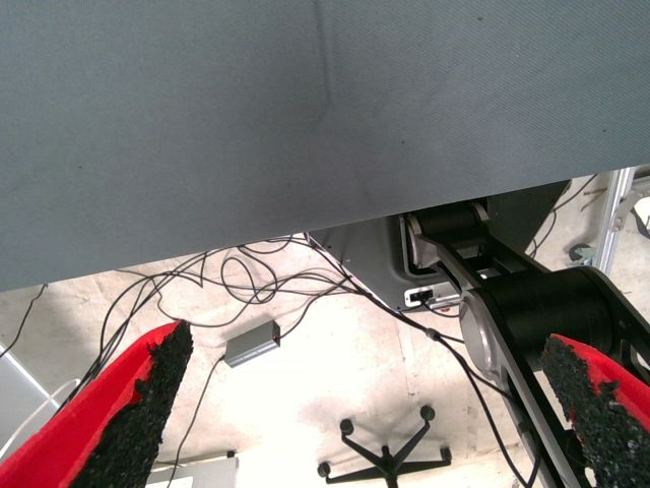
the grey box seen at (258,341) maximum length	0.2 meters
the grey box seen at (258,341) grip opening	0.1 meters
